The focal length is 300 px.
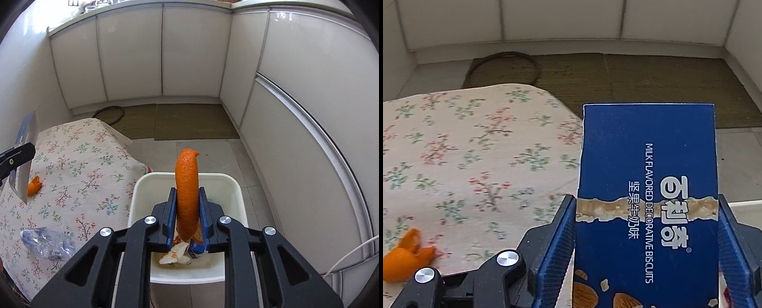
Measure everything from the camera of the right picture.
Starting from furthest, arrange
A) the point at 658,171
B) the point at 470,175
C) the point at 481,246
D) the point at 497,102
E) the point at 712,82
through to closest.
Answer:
the point at 712,82 → the point at 497,102 → the point at 470,175 → the point at 481,246 → the point at 658,171

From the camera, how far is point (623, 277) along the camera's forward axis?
9.9 centimetres

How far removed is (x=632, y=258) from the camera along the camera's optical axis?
0.329ft

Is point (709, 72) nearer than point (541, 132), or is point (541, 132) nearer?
point (541, 132)

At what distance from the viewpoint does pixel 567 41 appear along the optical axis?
3.197ft

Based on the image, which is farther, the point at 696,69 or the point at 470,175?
the point at 696,69

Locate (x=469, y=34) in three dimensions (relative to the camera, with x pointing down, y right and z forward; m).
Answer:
(-0.393, -0.377, 0.923)

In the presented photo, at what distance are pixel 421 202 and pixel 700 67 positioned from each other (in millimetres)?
998

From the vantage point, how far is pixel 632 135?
0.375 ft

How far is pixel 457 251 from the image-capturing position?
0.303 metres

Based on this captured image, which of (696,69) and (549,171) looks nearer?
(549,171)

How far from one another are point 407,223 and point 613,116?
0.318 m

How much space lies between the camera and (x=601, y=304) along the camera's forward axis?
0.323 ft

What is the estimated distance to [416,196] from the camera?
33.7cm

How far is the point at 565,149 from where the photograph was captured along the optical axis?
396 millimetres

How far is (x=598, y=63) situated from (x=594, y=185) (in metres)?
0.939

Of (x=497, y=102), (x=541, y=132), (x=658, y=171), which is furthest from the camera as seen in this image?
(x=497, y=102)

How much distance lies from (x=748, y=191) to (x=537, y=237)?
0.703m

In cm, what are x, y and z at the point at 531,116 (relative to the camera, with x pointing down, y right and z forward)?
(-5.4, -6.1, 43.6)

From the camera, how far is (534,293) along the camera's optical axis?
2.91 inches

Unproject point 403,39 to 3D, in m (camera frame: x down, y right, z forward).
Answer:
(-0.388, -0.652, 0.905)

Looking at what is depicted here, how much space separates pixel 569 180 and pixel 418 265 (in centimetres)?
21.0

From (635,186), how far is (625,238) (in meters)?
0.020
